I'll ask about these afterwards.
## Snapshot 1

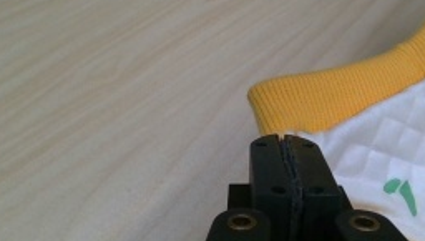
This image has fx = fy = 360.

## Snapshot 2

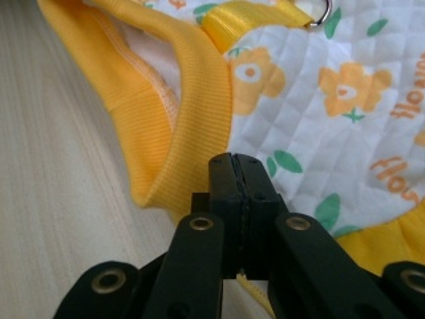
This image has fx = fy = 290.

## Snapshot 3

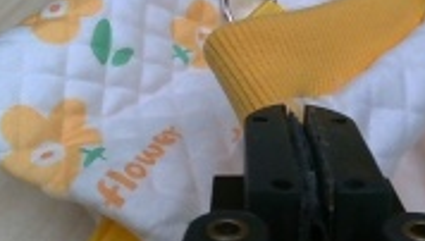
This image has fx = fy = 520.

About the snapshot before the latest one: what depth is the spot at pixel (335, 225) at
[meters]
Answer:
0.096 meters or so.
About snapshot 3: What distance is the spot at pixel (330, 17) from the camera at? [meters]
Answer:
That's 0.131 meters.
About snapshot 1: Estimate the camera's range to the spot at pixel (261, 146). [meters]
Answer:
Approximately 0.098 meters.
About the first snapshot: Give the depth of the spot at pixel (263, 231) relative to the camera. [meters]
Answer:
Depth: 0.066 meters.
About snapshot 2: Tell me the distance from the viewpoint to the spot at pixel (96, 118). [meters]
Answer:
Somewhere near 0.160 meters.
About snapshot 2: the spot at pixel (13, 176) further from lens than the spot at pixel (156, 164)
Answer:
yes
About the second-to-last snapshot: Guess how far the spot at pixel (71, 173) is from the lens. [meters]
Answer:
0.147 meters.
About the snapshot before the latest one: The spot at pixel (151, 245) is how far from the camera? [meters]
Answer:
The spot at pixel (151, 245) sits about 0.121 meters away.
